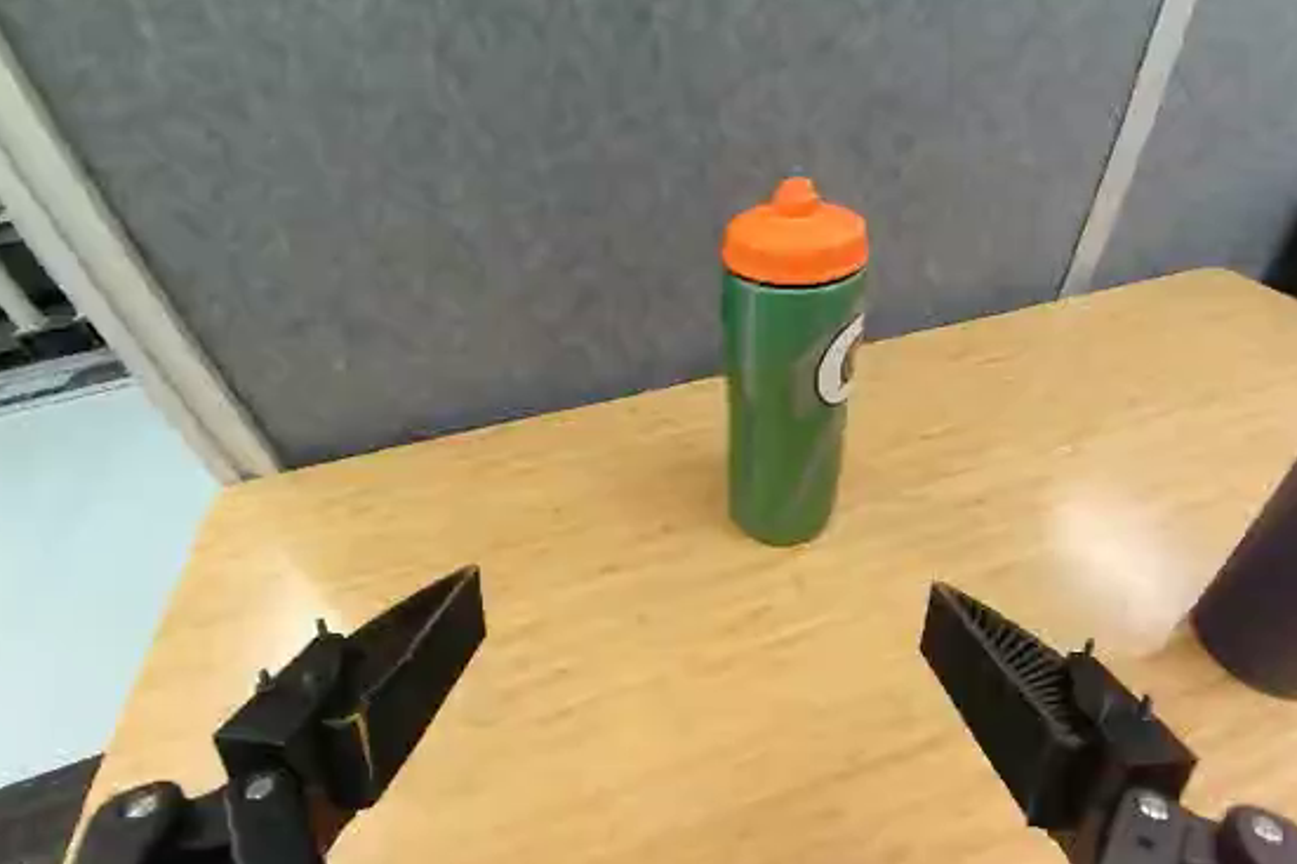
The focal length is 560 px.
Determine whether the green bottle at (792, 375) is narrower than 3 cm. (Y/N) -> N
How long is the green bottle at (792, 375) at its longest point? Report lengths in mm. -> 218 mm
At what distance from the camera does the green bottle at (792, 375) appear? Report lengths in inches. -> 11.2 in
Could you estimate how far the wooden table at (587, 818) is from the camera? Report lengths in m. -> 0.263 m
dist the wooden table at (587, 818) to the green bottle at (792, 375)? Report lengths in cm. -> 23.7 cm
